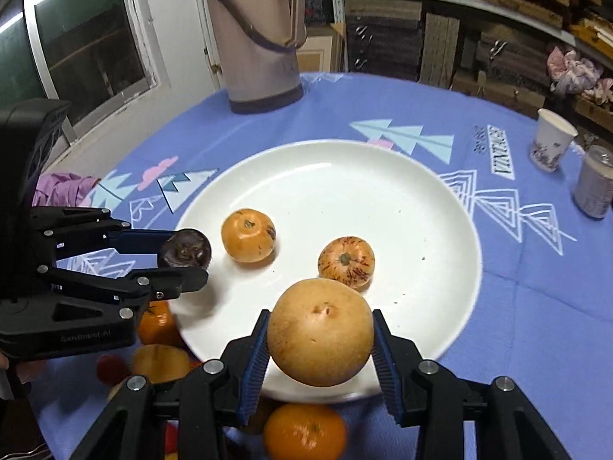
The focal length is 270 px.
**i wonder if the pale yellow round fruit at (320, 332) is wider than 2 cm
Answer yes or no.**
yes

**What is the distance between the camera and the pale yellow round fruit at (320, 332)? Reply in plain English.**
The pale yellow round fruit at (320, 332) appears at a camera distance of 9.0 cm.

